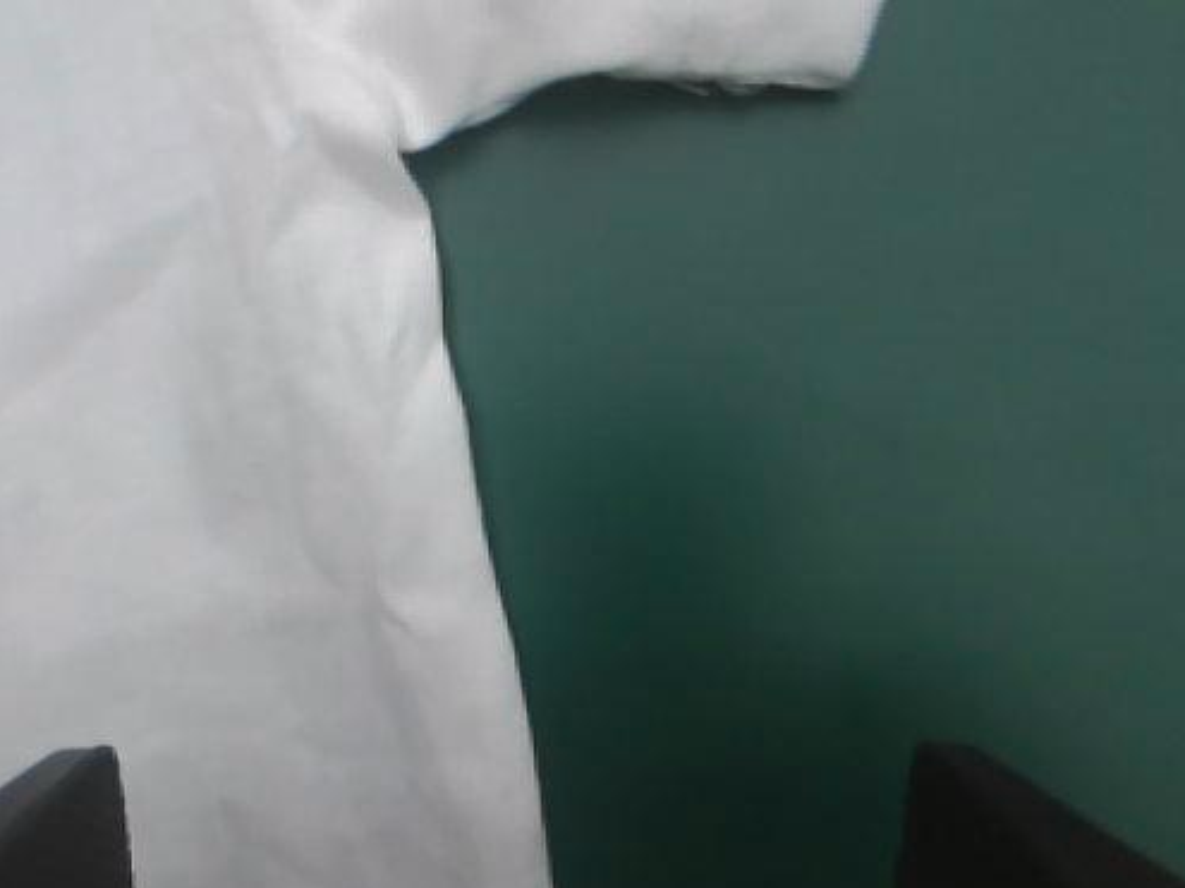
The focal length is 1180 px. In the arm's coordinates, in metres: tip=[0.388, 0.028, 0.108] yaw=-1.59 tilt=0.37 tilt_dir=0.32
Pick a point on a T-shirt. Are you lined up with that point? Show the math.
T-shirt: pixel (99, 453)
Where the gripper would land: (532, 770)
Offset right in the picture ≈ -0.057 m
Offset up in the picture ≈ 0.040 m
Picture right, in the arm's axes = (cos(yaw), sin(yaw)) = (cos(-1.59), sin(-1.59)) = (-0.019, -1.000)
Picture up, in the arm's axes = (-sin(yaw), cos(yaw)) = (1.000, -0.019)
Move = offset right × picture right + offset up × picture up = -0.057 × (-0.019, -1.000) + 0.040 × (1.000, -0.019) = (0.041, 0.056) m
Goal = tip + move = (0.388, 0.028) + (0.041, 0.056) = (0.429, 0.084) m
Distance to move = √(0.041² + 0.056²) = 0.069 m
Lined up (within 0.02 m)? 0.069 ≥ 0.02, so no
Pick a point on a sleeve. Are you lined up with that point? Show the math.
Sleeve: pixel (456, 61)
Where the gripper would land: (532, 770)
Offset right in the picture ≈ -0.011 m
Offset up in the picture ≈ 0.090 m
Picture right, in the arm's axes = (cos(yaw), sin(yaw)) = (cos(-1.59), sin(-1.59)) = (-0.019, -1.000)
Picture up, in the arm's axes = (-sin(yaw), cos(yaw)) = (1.000, -0.019)
Move = offset right × picture right + offset up × picture up = -0.011 × (-0.019, -1.000) + 0.090 × (1.000, -0.019) = (0.090, 0.009) m
Goal = tip + move = (0.388, 0.028) + (0.090, 0.009) = (0.478, 0.037) m
Distance to move = √(0.090² + 0.009²) = 0.090 m
Lined up (within 0.02 m)? 0.090 ≥ 0.02, so no
